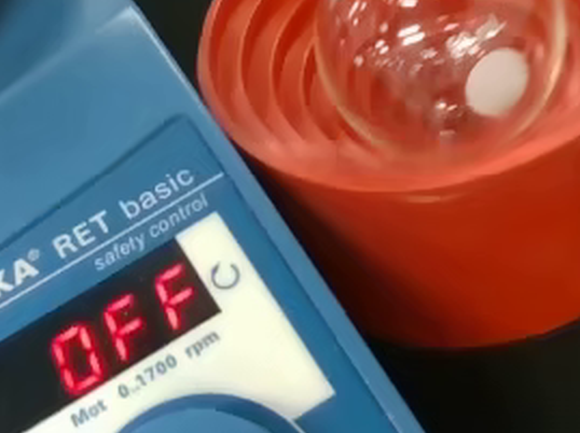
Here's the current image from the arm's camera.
Query: Guess how far pixel 339,414 is from the lens. Answer in a sentence.
Result: I'd estimate 21.0 cm.
Query: Distance, pixel 339,414 to pixel 466,108? Tell me briefly.
Result: About 6.6 cm, straight-line.
Query: Pixel 466,108 and pixel 188,416: which is further from the camera? Answer in a sentence.
Result: It would be pixel 466,108.
